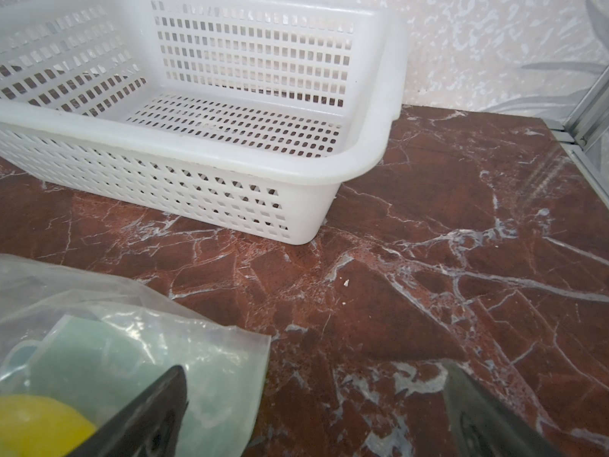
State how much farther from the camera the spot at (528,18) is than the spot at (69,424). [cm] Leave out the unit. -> 17.3
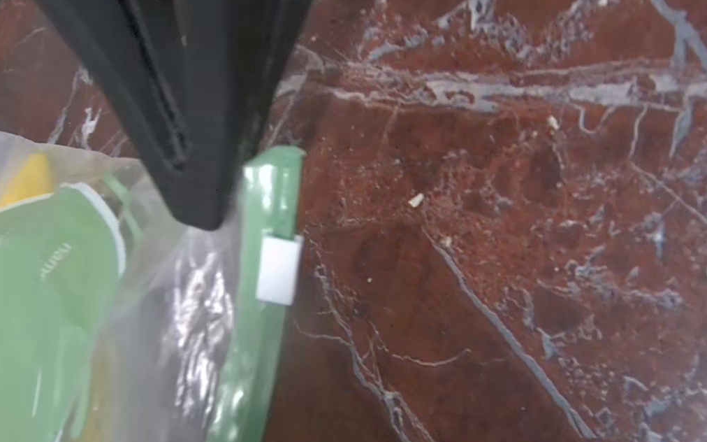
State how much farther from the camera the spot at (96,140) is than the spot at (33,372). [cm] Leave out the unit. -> 8.9
